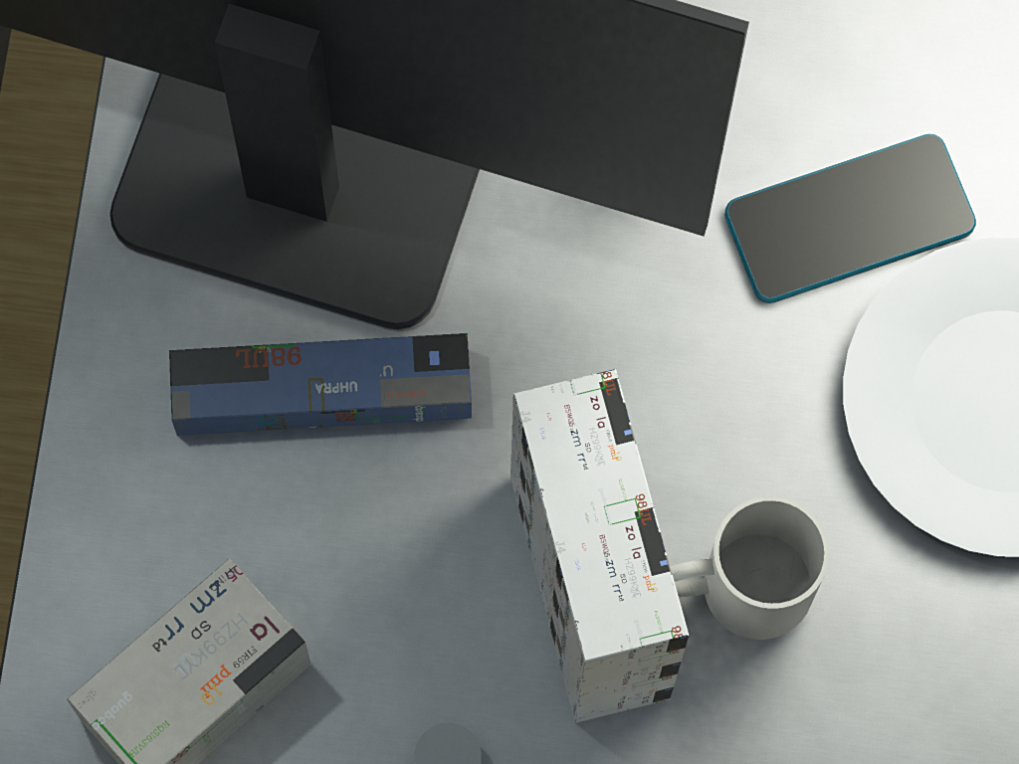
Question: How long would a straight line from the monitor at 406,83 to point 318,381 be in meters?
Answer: around 0.24 m

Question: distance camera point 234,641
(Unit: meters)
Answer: around 2.02 m

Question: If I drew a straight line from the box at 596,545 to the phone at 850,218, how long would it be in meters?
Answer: around 0.37 m

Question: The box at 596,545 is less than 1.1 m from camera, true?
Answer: no

